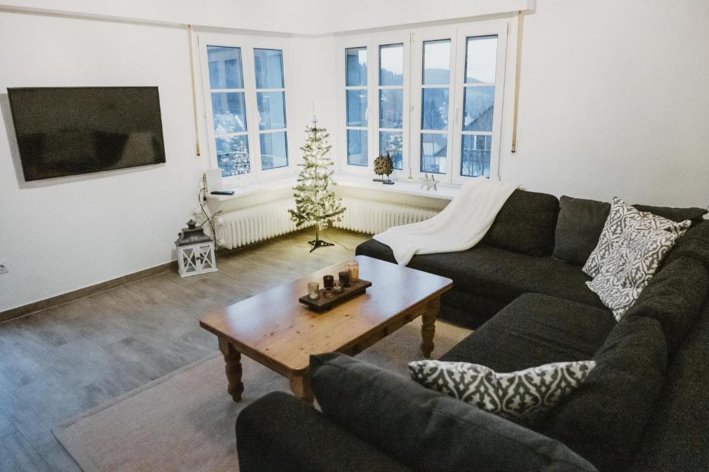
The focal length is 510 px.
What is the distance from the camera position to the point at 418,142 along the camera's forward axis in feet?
17.4

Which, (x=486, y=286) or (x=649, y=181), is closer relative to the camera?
(x=486, y=286)

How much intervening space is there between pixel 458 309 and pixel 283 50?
357 centimetres

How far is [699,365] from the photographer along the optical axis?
5.40ft

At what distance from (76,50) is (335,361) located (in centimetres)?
364

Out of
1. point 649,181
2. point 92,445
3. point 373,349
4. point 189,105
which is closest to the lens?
point 92,445

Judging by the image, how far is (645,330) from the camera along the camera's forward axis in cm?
176

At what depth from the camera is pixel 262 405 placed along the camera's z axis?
1.52 metres

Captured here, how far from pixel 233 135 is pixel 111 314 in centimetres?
217

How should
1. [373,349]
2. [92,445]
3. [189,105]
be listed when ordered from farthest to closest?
[189,105] → [373,349] → [92,445]

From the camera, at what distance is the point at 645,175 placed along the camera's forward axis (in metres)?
3.94

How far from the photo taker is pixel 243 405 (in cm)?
272

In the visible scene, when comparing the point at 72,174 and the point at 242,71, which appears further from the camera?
the point at 242,71

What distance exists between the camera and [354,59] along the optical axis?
563 centimetres

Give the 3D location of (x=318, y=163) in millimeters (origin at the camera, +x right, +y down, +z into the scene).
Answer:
(-404, -820, 5733)

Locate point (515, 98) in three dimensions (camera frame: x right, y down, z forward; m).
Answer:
(1.40, -1.21, 4.44)

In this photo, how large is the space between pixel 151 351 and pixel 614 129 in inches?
150

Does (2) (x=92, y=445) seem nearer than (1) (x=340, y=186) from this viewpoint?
Yes

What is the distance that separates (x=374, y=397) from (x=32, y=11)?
151 inches

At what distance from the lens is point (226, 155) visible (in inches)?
205

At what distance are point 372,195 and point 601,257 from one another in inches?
114

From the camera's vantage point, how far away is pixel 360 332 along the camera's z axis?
2.46 metres

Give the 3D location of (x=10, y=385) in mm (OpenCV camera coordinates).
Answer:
(-2012, 877, 2971)
